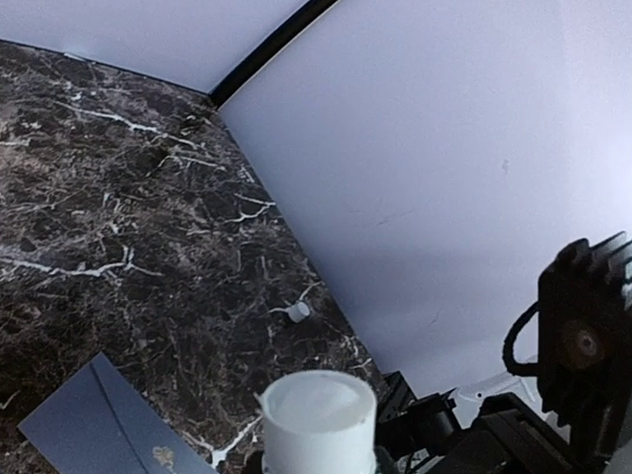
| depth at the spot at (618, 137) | 55.9 centimetres. |
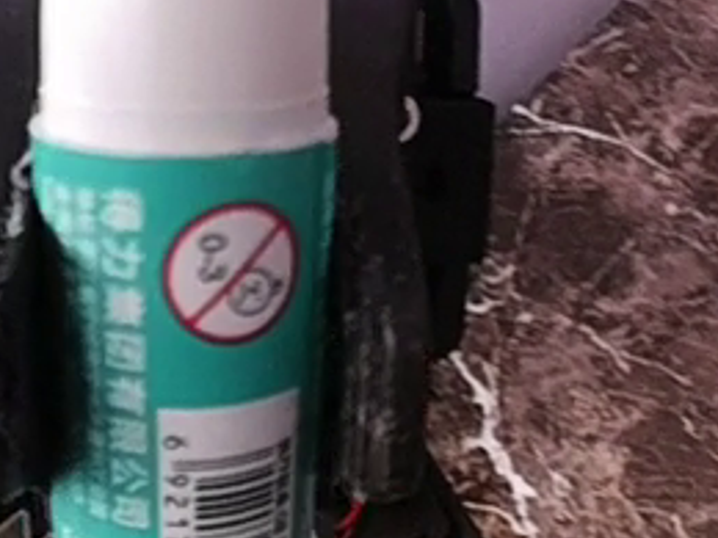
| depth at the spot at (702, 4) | 61.1 centimetres. |
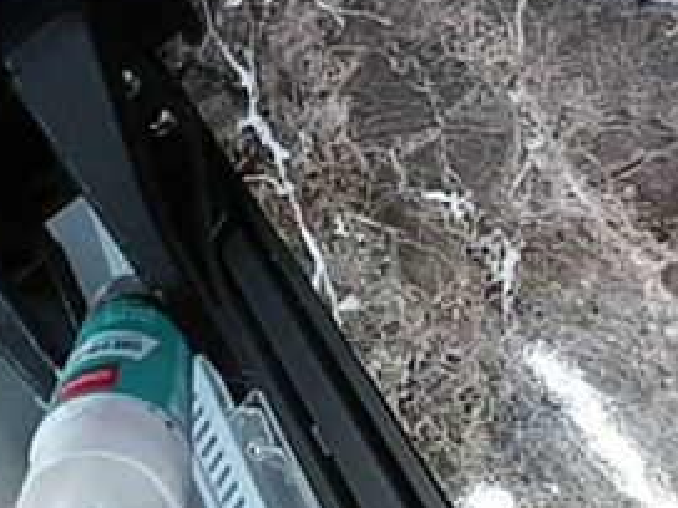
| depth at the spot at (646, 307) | 29.6 centimetres. |
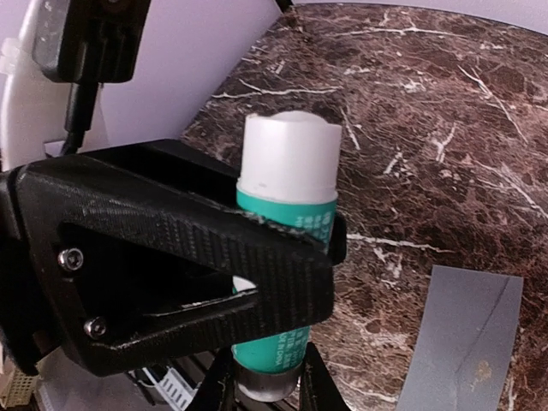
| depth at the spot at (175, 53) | 54.0 centimetres. |
